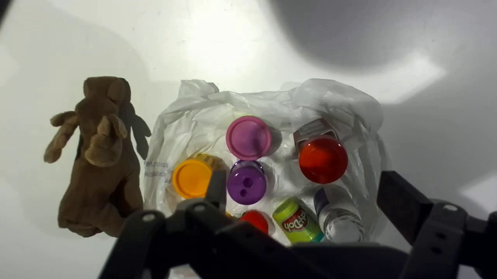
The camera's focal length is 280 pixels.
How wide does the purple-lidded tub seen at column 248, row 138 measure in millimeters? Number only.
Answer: 51
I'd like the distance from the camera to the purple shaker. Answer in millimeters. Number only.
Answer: 321
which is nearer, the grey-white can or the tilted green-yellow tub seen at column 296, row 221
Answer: grey-white can
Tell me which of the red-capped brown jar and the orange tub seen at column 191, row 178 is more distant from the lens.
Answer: orange tub
